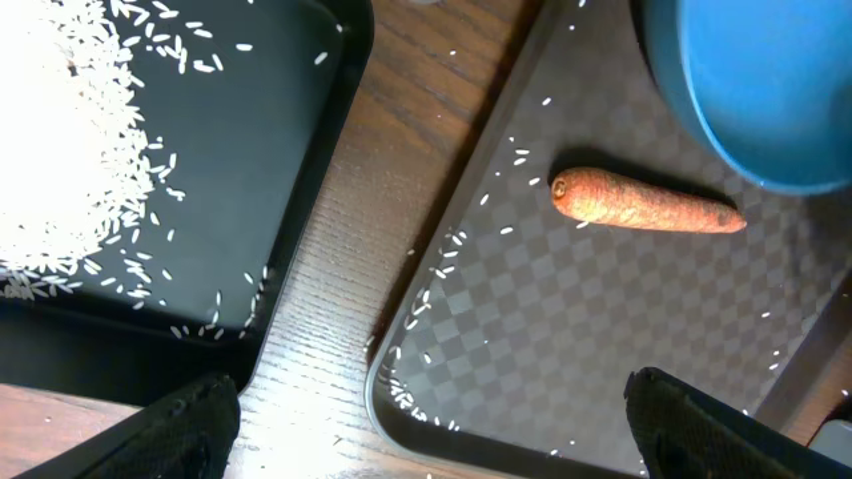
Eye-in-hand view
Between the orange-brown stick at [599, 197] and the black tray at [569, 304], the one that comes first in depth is the orange-brown stick.
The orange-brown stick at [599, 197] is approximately 2 cm in width.
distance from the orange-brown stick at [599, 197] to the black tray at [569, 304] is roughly 7 cm
